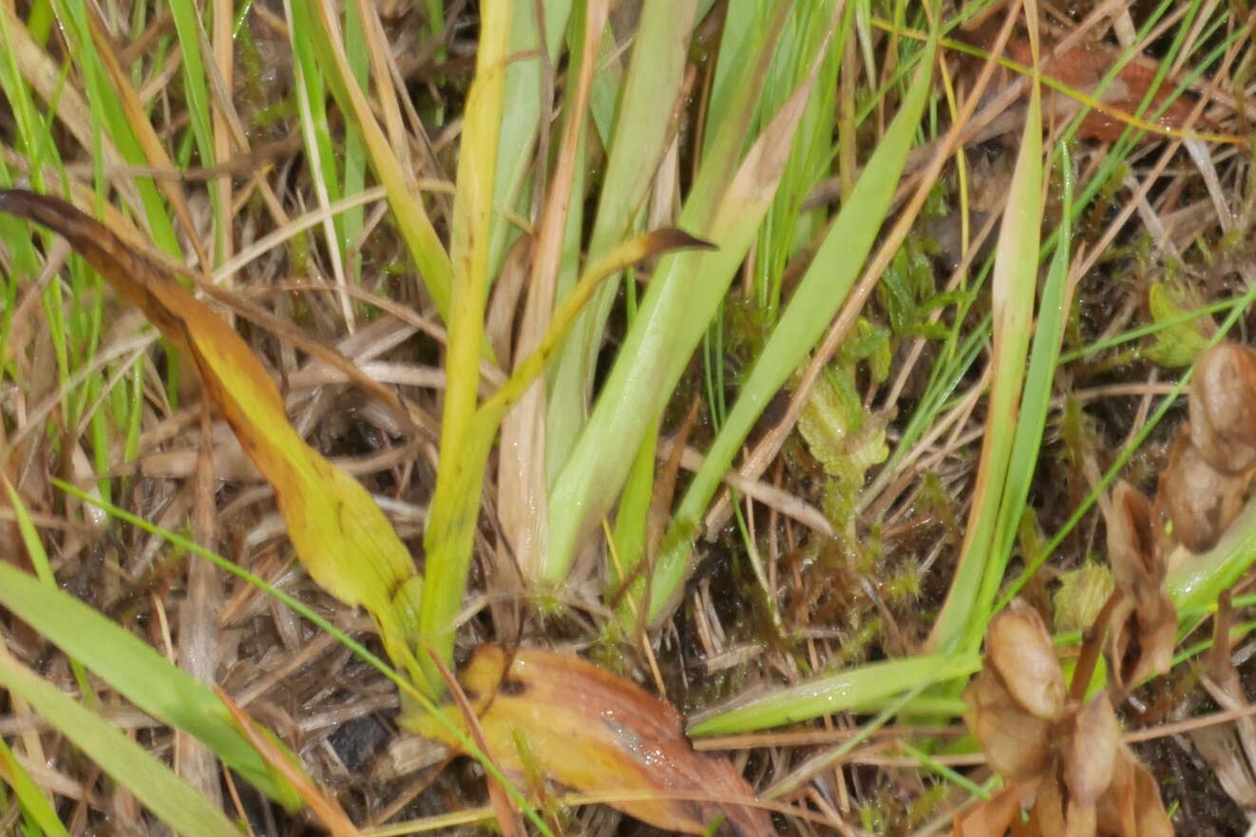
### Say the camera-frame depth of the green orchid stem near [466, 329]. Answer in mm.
I'd estimate 171 mm.

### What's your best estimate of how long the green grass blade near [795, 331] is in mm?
I'd guess 57 mm.

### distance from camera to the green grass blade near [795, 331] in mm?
Close to 190 mm.

